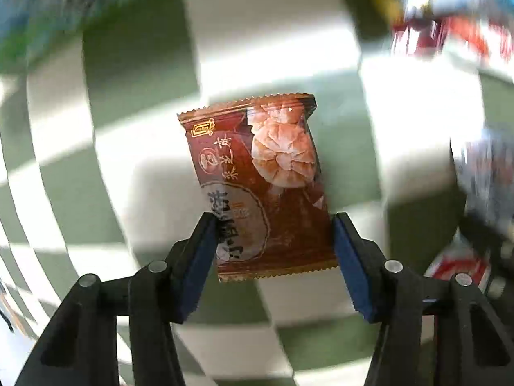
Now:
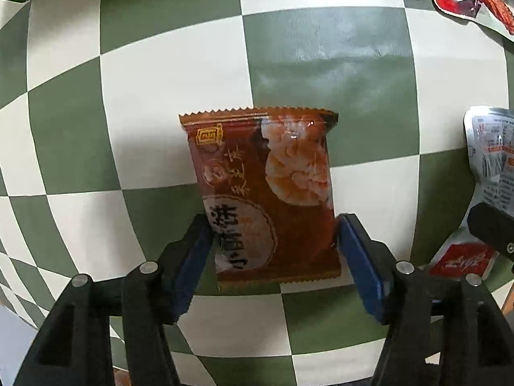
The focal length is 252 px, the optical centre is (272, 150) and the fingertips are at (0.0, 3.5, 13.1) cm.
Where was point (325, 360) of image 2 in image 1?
[326, 375]
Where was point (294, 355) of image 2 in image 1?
[294, 372]
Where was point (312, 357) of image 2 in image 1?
[311, 373]
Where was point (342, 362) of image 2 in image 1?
[340, 377]
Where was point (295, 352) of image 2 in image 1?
[294, 369]
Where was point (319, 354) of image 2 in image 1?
[320, 370]
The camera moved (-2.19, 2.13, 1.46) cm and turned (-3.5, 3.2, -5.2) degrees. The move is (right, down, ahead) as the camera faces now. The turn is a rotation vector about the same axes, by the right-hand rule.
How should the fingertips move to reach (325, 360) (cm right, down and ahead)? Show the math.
In image 1: (326, 375)
Lens distortion: too large to triangulate
Depth ≈ 13.8 cm
Right of the camera ≈ 4.0 cm
Down from the camera ≈ 15.8 cm
Offset = (right, down, depth) − fingertips = (4.0, 15.8, 13.8) − (0.0, 3.5, 13.1) = (4.0, 12.3, 0.7) cm
Would closing now pinch that exact spot? no
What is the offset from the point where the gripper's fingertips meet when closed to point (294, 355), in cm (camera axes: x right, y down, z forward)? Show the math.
In image 1: (294, 372)
Lens distortion: too large to triangulate
Depth ≈ 13.7 cm
Right of the camera ≈ 1.6 cm
Down from the camera ≈ 14.8 cm
Offset = (right, down, depth) − fingertips = (1.6, 14.8, 13.7) − (0.0, 3.5, 13.1) = (1.6, 11.3, 0.6) cm
Would closing now pinch that exact spot? no
